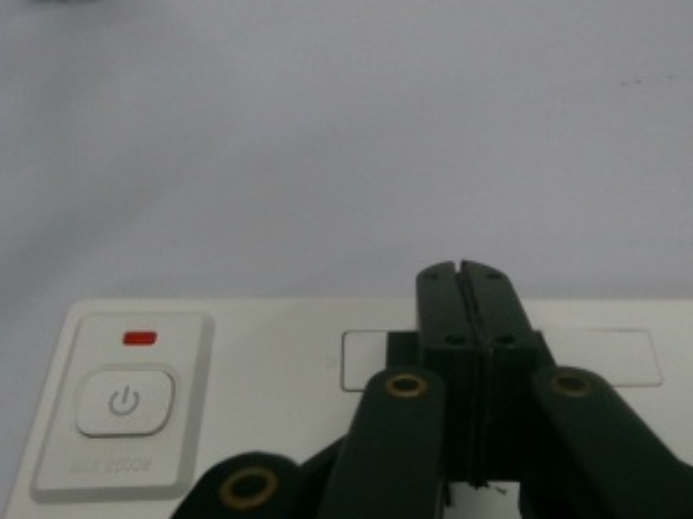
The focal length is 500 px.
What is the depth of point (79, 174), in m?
0.159
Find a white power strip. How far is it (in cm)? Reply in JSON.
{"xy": [192, 381], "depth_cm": 10.5}
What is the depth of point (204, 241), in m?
0.151
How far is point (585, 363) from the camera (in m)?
0.116
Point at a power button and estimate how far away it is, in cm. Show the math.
Location: (125, 395)
Edges: (78, 403), (170, 399)
Size in pixels = sqrt((170 - 78)^2 + (403 - 399)^2) = 92 px
True size: about 1.8 cm
Depth = focal length * true size / size in pixels = 500 * 1.8 / 92 = 9.8 cm
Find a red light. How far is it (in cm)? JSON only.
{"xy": [135, 337], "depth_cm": 10.8}
